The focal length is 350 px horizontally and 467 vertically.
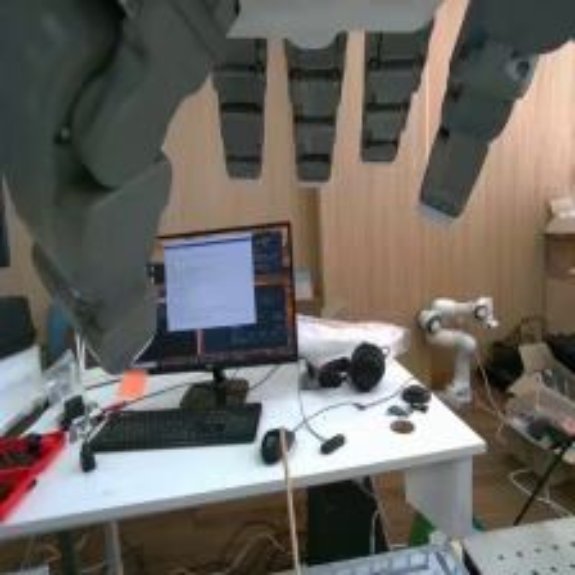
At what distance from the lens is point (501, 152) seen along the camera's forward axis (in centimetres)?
276.0

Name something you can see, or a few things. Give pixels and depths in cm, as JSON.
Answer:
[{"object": "monitor", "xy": [224, 299], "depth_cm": 108.1}]

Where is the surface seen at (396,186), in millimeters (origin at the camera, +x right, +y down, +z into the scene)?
(786, -564, 2623)

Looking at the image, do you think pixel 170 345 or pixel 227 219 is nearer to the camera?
pixel 170 345

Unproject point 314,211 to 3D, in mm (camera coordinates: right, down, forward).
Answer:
(181, -439, 2757)

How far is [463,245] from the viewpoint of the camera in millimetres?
2787

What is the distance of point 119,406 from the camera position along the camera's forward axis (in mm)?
1102

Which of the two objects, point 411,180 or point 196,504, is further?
point 411,180

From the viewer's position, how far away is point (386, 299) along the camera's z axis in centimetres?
270.9

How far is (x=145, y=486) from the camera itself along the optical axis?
0.752 metres

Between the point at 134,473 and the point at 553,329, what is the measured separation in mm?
3278

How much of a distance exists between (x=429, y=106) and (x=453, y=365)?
156.7cm

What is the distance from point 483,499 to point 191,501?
171.1cm

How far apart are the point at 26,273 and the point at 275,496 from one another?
2.120 m

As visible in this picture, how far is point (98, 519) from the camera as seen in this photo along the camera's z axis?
2.309 feet

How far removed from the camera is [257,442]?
85.9cm

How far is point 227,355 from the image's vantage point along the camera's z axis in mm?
1076

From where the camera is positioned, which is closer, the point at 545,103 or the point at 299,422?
the point at 299,422
